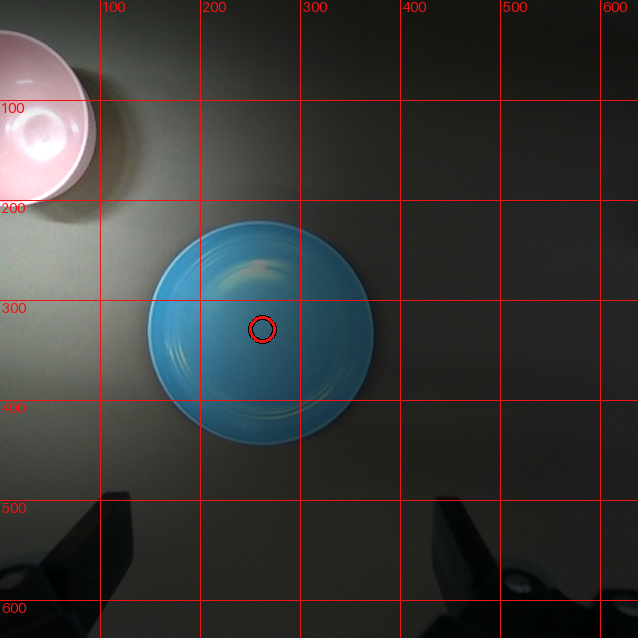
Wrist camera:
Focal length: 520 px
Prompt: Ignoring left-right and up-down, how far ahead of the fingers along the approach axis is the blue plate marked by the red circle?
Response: 0.311 metres

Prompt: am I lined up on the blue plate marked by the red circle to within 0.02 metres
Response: nope

